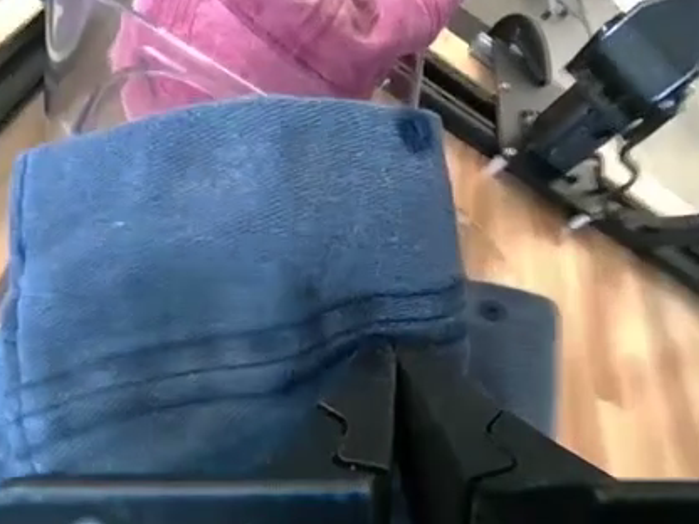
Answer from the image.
Of point (632,246) and the cloth seen at (313,345), nearest the camera position is the cloth seen at (313,345).
Measured from the camera, the closer of point (530,244) and point (224,281) is point (224,281).
From the look of it, point (656,39) is 406 mm from the camera.
Of point (555,450) and point (647,54), the one farther from the camera is point (647,54).
The camera sees point (234,407) at a depth of 105 mm.
